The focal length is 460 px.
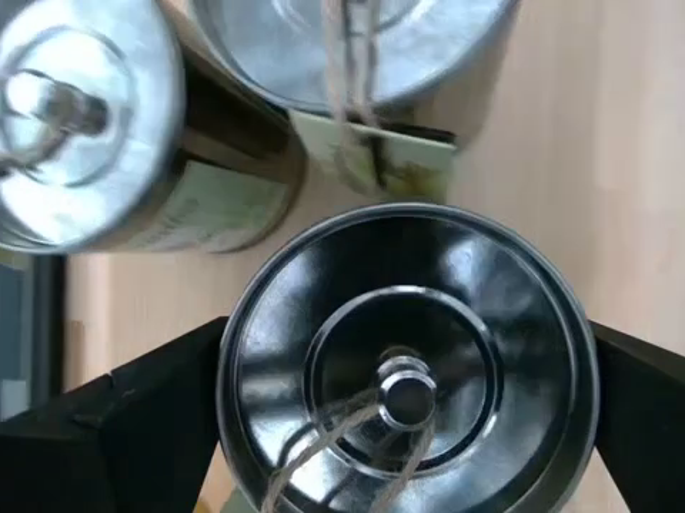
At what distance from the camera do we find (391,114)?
0.102 meters

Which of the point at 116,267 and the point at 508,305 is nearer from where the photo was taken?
the point at 508,305

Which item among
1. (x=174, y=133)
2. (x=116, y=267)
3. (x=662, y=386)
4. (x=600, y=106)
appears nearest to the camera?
(x=662, y=386)

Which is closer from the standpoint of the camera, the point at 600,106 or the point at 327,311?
the point at 327,311

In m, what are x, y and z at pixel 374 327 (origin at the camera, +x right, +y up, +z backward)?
(0.007, -0.015, -0.096)

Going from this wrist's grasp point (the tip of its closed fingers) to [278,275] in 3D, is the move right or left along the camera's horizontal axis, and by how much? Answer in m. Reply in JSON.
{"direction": "left", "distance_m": 0.028}

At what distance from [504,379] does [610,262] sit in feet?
0.833

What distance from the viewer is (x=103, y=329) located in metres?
0.386

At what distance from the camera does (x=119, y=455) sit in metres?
0.064

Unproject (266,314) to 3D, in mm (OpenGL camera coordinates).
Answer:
(-16, -12, -99)

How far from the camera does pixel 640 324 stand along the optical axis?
0.296 meters

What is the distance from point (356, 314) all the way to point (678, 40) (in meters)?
0.326

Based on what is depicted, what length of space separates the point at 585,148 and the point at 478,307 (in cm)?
26.2

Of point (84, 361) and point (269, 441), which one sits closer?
point (269, 441)

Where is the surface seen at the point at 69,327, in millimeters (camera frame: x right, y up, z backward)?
(-229, -59, -394)

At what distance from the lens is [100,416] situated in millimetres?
63

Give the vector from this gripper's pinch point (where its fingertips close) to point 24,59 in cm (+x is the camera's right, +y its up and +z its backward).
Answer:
(-9.7, 7.1, -1.4)

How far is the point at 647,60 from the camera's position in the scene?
0.961ft

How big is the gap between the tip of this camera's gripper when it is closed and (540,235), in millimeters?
236

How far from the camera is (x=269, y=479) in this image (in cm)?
9.4

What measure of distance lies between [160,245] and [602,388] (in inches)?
5.32

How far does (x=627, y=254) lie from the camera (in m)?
0.297

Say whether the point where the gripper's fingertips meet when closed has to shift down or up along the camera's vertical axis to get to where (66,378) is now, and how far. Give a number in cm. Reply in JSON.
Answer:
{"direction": "down", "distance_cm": 8.3}

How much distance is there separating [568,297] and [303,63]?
7.4 centimetres

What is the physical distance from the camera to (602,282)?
301 millimetres

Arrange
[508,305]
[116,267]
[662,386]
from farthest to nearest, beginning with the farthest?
[116,267] → [508,305] → [662,386]

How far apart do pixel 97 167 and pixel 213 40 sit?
4.3 centimetres
